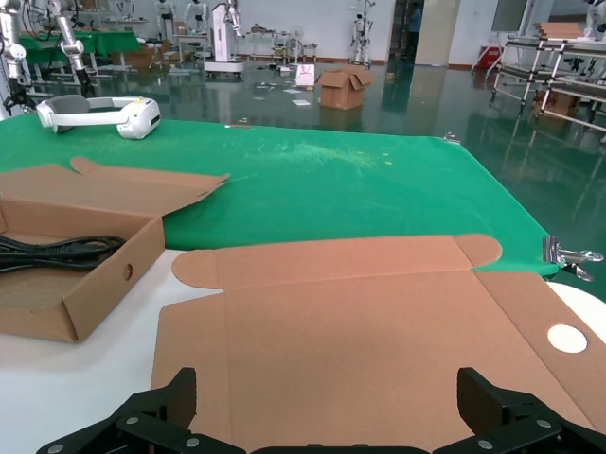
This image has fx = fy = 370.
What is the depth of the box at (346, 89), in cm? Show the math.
True size ≈ 41.0 cm
Edge pixels: (346, 65), (346, 109)
Apparent size = 109 − 65 = 44 px
Distance = focal length × true size ÷ apparent size = 370 × 41.0 ÷ 44 = 344.8 cm
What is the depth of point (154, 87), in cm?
457.2
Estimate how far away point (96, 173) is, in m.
0.663
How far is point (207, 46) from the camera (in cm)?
581.1
